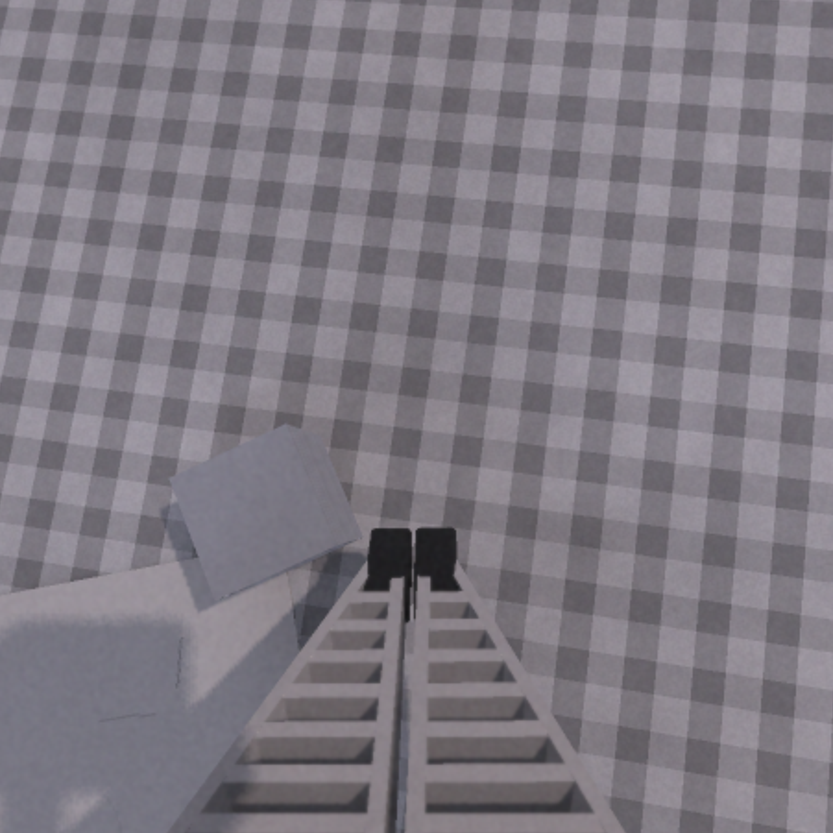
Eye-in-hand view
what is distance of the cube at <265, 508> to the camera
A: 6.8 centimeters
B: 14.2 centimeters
B
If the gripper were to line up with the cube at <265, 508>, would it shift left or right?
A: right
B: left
B
